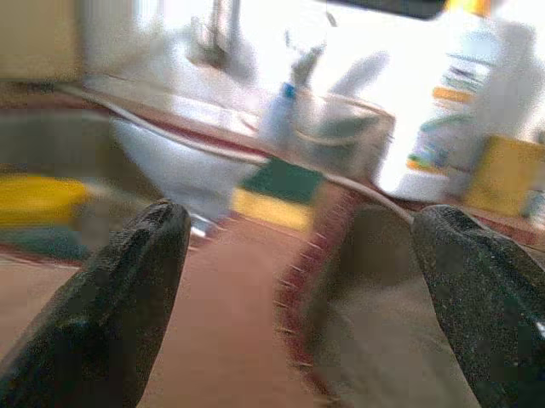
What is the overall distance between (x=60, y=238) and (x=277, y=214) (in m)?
0.252

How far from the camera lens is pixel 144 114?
569mm

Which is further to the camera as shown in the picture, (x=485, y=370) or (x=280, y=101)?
(x=280, y=101)

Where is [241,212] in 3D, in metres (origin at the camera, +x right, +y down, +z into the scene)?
(-0.025, 0.012, 0.295)

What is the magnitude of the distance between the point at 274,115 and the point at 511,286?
0.430 m

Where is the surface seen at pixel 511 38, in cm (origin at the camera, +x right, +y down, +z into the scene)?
(28.3, -19.0, 40.0)

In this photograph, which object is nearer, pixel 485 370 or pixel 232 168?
pixel 485 370

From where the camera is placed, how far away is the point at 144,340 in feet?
0.229

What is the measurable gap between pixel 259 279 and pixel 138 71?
1.755 ft

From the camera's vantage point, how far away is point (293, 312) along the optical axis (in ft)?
0.634

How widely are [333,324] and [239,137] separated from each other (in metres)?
0.322

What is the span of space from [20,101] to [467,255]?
60.9cm

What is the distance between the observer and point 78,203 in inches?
18.79

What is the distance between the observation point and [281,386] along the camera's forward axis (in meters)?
0.148

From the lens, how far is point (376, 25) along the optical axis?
0.446m

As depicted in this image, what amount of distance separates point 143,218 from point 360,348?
31.0 cm

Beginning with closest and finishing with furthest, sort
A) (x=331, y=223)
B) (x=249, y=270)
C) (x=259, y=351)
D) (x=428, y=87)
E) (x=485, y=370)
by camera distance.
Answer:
(x=485, y=370), (x=259, y=351), (x=249, y=270), (x=331, y=223), (x=428, y=87)

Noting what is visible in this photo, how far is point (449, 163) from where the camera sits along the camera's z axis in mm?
395

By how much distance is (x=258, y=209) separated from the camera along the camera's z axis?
291 mm

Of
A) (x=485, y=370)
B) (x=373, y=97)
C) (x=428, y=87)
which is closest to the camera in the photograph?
(x=485, y=370)

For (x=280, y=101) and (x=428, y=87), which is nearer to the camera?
(x=428, y=87)

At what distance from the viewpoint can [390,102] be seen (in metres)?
0.469

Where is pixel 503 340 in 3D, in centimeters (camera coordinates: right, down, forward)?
(4.4, 2.7, 6.4)
